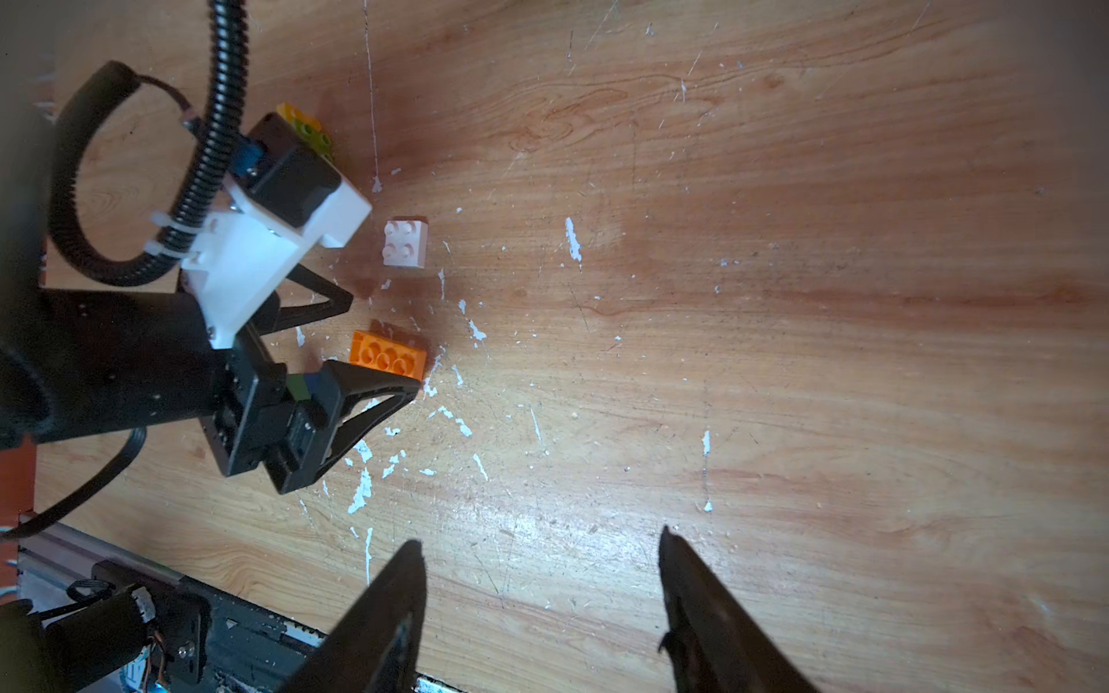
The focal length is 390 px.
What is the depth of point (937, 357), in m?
0.186
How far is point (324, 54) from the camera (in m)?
0.342
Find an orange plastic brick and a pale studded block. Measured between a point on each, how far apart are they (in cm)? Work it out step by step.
Orange plastic brick: at (375, 352), depth: about 29.5 cm
Pale studded block: at (406, 232), depth: about 30.2 cm
Offset in the image plane: about 8.9 cm
Depth offset = 30.2 - 29.5 = 0.7 cm
Straight-line distance = sqrt(offset in the image plane^2 + depth offset^2) = sqrt(8.9^2 + 0.7^2) = 8.9 cm
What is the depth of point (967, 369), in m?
0.182
